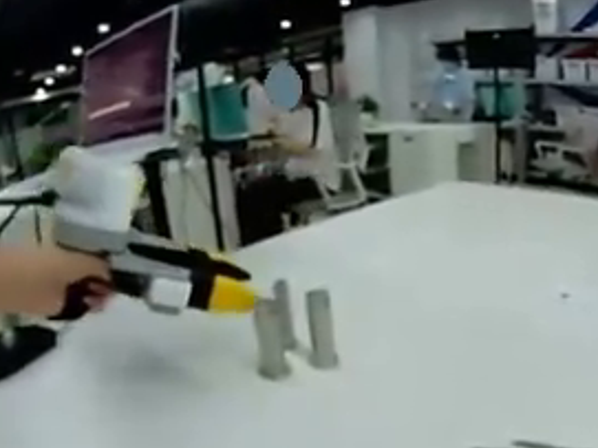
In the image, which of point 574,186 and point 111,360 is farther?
point 574,186

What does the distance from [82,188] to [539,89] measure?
220.52 inches

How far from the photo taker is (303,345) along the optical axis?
0.42 metres

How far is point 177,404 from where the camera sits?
1.123 feet

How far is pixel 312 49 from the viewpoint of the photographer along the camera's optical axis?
6.41 m

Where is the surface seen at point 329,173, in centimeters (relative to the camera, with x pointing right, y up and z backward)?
(16.7, 28.0, -254.7)

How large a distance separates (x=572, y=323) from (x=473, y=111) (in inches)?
176.14

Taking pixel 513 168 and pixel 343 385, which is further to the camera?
pixel 513 168

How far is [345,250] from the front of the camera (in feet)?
2.25

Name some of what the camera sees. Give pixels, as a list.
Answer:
- metal pins (290, 332)

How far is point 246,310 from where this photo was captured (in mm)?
388

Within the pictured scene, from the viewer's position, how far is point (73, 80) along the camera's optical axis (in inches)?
200.25

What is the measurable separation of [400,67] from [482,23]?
4.329 ft

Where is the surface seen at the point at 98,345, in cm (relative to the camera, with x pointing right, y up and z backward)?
(-21.8, -12.4, -45.8)

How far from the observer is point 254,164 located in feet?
9.16

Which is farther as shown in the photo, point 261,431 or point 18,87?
point 18,87

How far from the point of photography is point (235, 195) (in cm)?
258.3

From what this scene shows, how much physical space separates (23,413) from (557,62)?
5.69 meters
